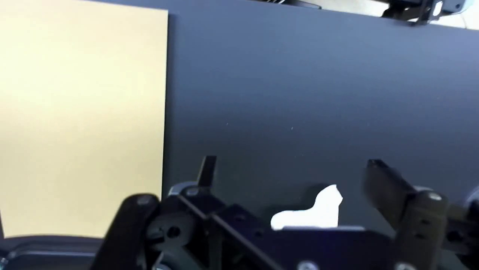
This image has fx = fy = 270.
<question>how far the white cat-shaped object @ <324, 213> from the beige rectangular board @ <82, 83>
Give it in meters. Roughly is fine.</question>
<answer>~0.50 m</answer>
